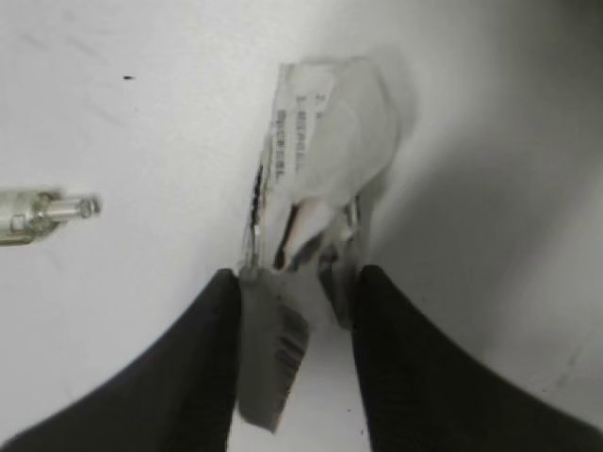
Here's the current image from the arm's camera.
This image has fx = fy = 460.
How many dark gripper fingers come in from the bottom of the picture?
Two

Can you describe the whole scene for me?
A crumpled, whitish strip that looks like a wrapper or thin plastic lies on a pale surface, with two dark gripper fingers close to it. At the left edge is part of a clear, glassy-looking object with a narrow tip. The picture is blurry, and there is a shadow on the right side.

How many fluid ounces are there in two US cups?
16 fluid ounces

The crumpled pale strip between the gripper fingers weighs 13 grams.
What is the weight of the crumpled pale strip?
13 grams

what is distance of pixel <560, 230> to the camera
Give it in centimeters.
11.6 centimeters

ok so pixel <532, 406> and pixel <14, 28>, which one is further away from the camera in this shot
Pixel <14, 28>

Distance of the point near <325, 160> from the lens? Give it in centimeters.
9.6 centimeters

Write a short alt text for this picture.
Two dark gripper fingers reach toward a crumpled, pale strip of thin material on a white surface.

